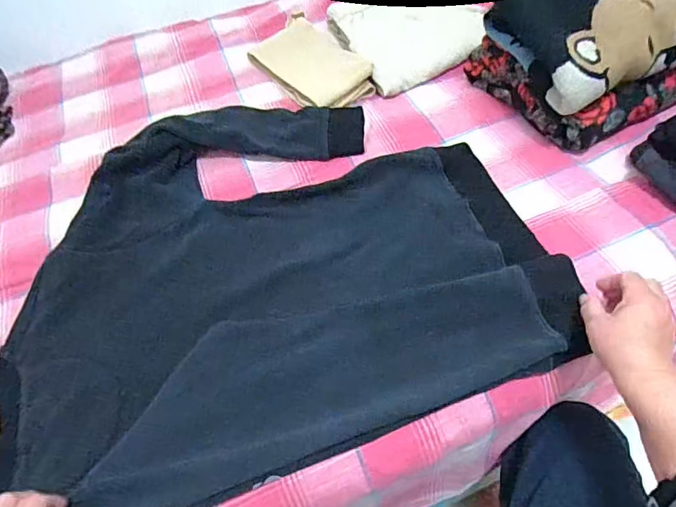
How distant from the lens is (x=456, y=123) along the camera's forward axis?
0.74m

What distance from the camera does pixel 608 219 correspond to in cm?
59.2

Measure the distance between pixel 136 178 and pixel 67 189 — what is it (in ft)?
0.43

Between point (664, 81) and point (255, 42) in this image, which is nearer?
point (664, 81)

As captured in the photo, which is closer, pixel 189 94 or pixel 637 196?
pixel 637 196

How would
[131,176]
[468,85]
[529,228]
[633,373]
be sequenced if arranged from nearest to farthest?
[633,373]
[529,228]
[131,176]
[468,85]

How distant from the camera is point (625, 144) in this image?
661 millimetres

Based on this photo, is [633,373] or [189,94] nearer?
[633,373]

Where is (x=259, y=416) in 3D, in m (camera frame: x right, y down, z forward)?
(-0.079, 0.166, 0.480)

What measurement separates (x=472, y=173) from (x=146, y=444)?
51.0cm

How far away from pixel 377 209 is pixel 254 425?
0.30 metres

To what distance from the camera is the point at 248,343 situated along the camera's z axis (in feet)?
1.73

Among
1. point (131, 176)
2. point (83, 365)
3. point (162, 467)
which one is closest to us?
point (162, 467)

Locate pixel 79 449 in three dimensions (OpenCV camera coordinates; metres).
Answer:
(-0.254, 0.195, 0.476)

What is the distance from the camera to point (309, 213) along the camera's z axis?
2.073 ft

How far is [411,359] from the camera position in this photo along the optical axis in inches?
19.50

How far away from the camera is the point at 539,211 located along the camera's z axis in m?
0.61

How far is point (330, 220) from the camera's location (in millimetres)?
620

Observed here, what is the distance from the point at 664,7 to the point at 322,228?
0.53 meters

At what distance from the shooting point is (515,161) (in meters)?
0.67

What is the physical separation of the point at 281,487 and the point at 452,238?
0.33m

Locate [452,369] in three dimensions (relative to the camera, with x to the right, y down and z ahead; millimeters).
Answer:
(119, 121, 479)

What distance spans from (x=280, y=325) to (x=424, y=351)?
0.16 meters
